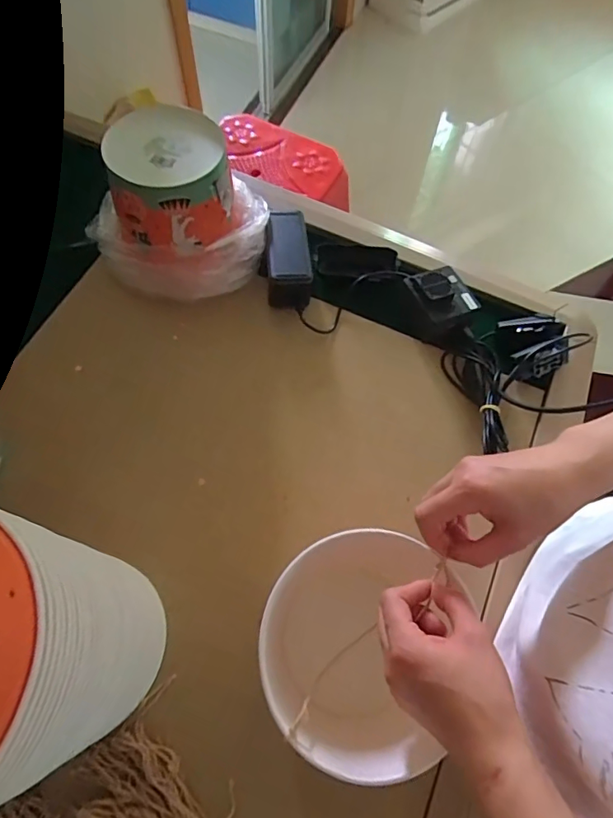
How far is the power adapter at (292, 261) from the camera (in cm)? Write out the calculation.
Opposite edges: (286, 212), (291, 308)
Physical size ≈ 12.4 cm
Size in the image = √((291 − 286)² + (308 − 212)²) = 96 px
Focal length ≈ 480 px
Depth = focal length × physical size / size in the image = 480 × 12.4 / 96 = 62.0 cm
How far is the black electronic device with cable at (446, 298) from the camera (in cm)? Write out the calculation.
Opposite edges: (426, 271), (459, 319)
Physical size ≈ 7.2 cm
Size in the image = √((459 − 426)² + (319 − 271)²) = 58 px
Depth = focal length × physical size / size in the image = 480 × 7.2 / 58 = 59.6 cm
